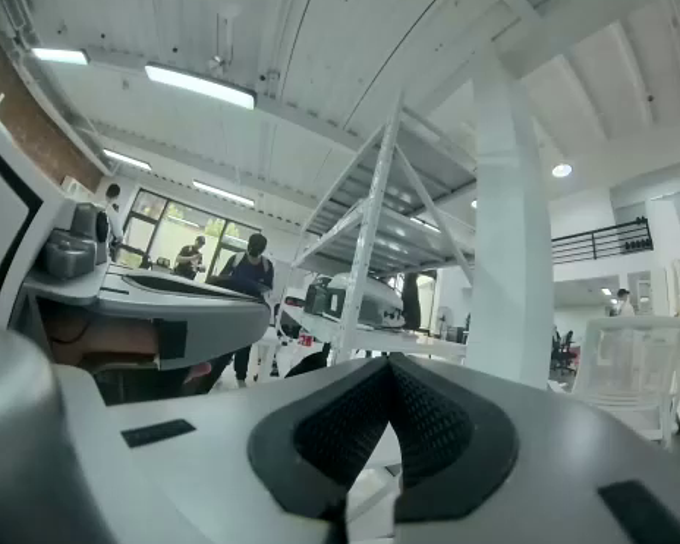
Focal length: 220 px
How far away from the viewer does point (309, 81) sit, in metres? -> 1.564 m
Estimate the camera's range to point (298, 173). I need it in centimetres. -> 312.4 cm
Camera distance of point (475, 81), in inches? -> 34.2 in
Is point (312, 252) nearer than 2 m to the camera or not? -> Yes
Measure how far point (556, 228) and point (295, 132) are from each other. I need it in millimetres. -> 6184 mm
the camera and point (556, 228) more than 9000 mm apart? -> No
